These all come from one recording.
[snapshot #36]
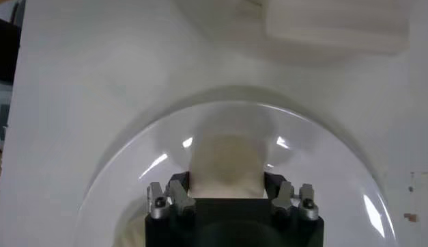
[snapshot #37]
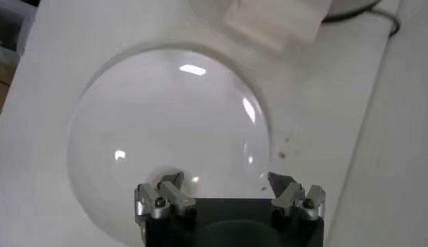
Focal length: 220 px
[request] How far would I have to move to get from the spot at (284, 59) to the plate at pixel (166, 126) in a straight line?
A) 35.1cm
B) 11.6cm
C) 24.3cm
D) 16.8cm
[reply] C)
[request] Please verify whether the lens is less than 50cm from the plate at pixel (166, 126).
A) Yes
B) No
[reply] A)
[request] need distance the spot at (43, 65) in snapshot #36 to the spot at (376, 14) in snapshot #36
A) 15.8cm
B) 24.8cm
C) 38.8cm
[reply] C)
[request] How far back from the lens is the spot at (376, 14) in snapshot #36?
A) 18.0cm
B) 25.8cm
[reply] B)
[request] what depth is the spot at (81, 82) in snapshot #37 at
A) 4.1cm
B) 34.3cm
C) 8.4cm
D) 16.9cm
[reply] B)
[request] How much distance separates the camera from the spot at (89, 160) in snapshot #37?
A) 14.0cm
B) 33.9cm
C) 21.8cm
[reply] B)
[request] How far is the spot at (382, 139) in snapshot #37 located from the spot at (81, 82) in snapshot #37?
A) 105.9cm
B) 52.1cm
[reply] B)
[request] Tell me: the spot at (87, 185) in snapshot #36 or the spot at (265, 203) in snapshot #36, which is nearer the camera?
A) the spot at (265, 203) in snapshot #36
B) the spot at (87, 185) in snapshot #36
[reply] A)
